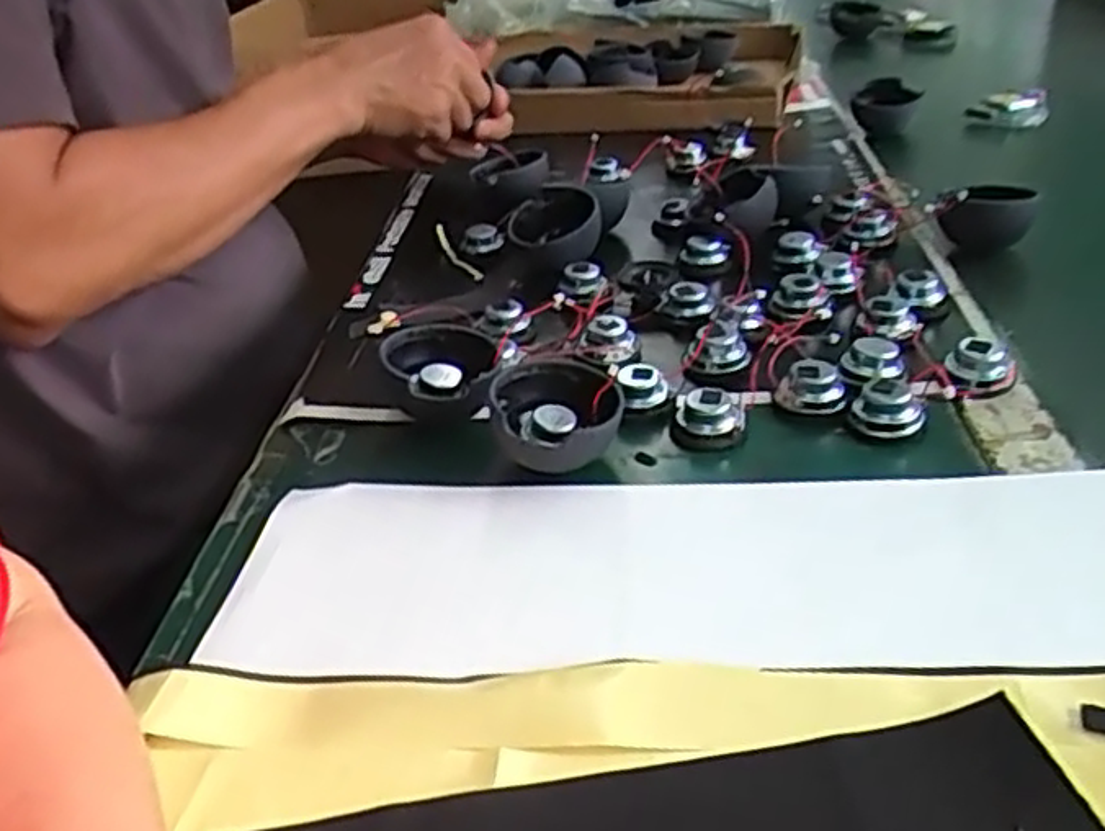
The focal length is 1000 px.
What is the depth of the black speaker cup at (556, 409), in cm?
47.2
